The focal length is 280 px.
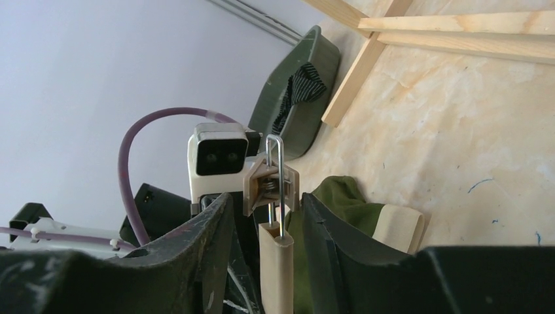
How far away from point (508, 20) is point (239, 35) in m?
0.785

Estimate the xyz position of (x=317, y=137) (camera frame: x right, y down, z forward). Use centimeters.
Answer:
(6.6, -3.6, 47.4)

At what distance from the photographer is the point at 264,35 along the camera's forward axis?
86.6cm

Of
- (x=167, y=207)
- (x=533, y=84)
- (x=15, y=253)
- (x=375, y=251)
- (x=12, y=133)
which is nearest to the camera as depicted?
(x=15, y=253)

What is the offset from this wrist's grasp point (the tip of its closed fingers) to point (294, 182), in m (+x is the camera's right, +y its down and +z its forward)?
(0.013, -0.008, 0.002)

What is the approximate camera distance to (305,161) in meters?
0.479

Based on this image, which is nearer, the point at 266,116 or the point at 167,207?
the point at 167,207

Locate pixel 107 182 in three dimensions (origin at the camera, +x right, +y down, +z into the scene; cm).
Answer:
(-48.5, 6.8, 80.0)

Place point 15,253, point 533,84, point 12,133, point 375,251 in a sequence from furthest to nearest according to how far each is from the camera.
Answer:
point 12,133
point 533,84
point 375,251
point 15,253

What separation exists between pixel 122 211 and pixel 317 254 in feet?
2.839

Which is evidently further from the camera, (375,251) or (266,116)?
(266,116)

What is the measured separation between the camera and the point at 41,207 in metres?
0.390

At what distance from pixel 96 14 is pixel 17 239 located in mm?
655

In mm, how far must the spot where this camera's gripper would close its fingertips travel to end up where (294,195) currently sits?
13

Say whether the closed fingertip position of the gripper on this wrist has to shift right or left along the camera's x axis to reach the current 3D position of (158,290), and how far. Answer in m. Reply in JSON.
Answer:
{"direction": "left", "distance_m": 0.018}

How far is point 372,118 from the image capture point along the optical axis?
343 millimetres

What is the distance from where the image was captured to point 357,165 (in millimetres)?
335

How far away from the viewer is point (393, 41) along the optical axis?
0.334m

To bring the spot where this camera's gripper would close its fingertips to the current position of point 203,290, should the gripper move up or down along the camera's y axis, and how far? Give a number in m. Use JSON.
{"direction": "down", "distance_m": 0.017}

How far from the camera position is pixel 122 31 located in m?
0.767

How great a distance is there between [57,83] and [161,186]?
15.08 inches

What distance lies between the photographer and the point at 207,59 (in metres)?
0.832

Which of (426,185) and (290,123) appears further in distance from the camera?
(290,123)

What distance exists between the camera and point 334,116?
414mm

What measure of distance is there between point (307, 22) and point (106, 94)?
0.592m

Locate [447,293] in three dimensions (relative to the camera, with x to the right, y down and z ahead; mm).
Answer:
(20, 16, 33)

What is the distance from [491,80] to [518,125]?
49 mm
